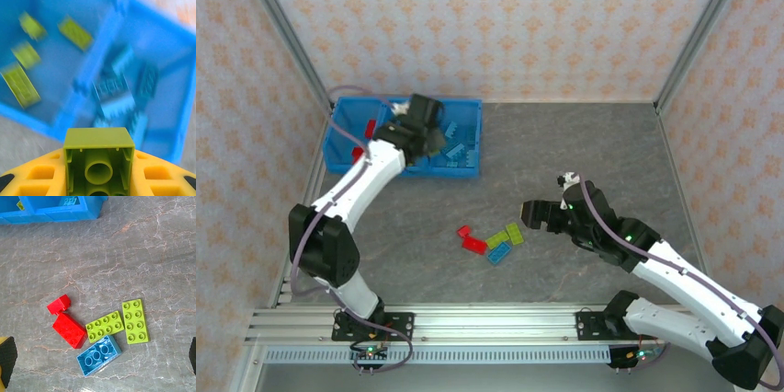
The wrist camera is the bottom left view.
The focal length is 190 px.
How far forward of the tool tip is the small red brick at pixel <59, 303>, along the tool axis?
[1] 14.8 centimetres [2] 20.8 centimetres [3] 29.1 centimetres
2

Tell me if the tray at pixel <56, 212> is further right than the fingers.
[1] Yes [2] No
2

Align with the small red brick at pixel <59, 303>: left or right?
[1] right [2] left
2

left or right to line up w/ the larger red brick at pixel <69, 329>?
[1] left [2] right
1

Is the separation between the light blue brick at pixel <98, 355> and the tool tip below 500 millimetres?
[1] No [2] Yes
2

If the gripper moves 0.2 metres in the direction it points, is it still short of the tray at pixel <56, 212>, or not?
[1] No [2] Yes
2

